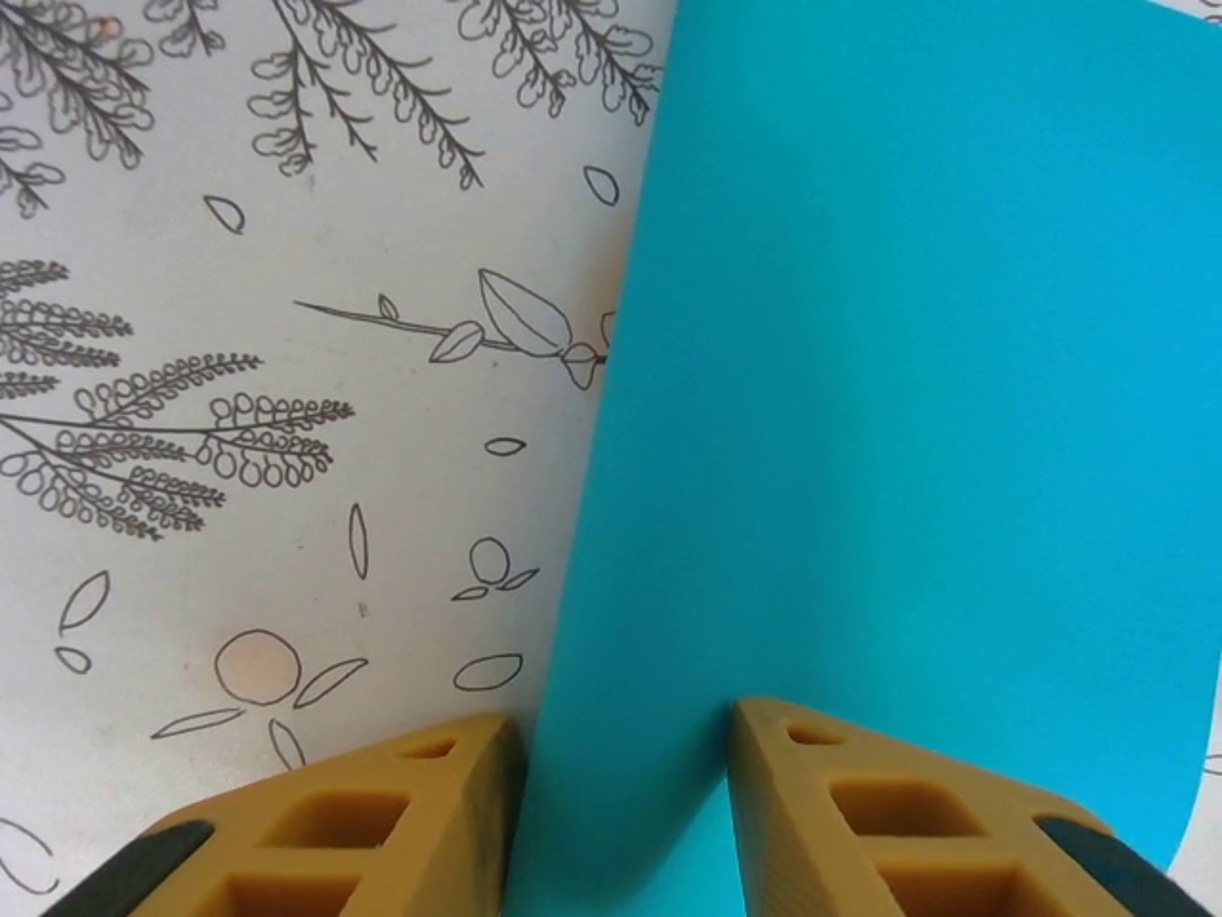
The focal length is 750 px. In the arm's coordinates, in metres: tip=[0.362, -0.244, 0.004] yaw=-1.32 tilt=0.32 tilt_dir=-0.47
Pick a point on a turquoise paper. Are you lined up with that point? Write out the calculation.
Turquoise paper: at (905, 482)
Spot straight below the gripper: (618, 738)
Gap right in the picture ≈ 0.036 m
Gap up in the picture ≈ 0.031 m
Picture right, in the arm's axes = (cos(yaw), sin(yaw)) = (cos(-1.32), sin(-1.32)) = (0.248, -0.969)
Picture up, in the arm's axes = (-sin(yaw), cos(yaw)) = (0.969, 0.248)
Move = gap right · picture right + gap up · picture up = 0.036 · (0.248, -0.969) + 0.031 · (0.969, 0.248) = (0.039, -0.027) m
Goal = tip + move = (0.362, -0.244) + (0.039, -0.027) = (0.401, -0.271) m
Length of the move = √(0.039² + (-0.027)²) = 0.047 m
Lined up (within 0.02 m)? 0.047 ≥ 0.02, so no
